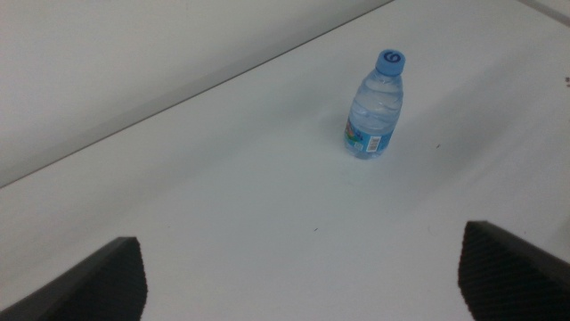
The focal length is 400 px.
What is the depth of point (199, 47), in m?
0.653
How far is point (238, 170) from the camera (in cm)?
55.8
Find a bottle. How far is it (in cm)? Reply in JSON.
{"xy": [377, 102], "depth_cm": 49.6}
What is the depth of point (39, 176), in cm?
54.5
